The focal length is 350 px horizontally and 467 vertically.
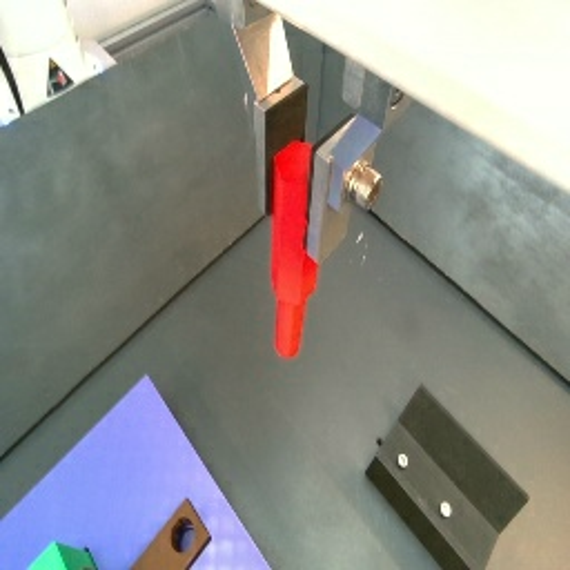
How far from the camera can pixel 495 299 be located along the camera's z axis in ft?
1.443

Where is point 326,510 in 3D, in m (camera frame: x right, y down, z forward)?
(0.048, 0.167, 0.346)

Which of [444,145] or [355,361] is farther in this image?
[444,145]

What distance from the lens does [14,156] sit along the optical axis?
0.348 meters

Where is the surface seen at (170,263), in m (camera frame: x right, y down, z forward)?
(-0.136, -0.022, 0.439)

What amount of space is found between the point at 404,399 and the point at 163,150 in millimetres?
363

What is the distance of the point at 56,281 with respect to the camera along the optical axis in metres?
0.373

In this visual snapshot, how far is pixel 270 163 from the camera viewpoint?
0.144 metres

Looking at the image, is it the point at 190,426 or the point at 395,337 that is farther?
the point at 395,337

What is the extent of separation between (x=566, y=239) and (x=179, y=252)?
0.455m

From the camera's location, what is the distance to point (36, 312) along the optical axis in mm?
364

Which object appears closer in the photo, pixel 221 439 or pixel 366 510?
pixel 366 510

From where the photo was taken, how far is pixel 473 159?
43.8cm

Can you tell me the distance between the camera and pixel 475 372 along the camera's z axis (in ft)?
1.360

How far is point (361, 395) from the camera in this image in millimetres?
399

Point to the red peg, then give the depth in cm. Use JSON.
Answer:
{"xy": [292, 250], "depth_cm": 16.0}

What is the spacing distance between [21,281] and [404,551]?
0.433 metres

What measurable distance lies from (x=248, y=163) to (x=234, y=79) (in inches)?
3.37
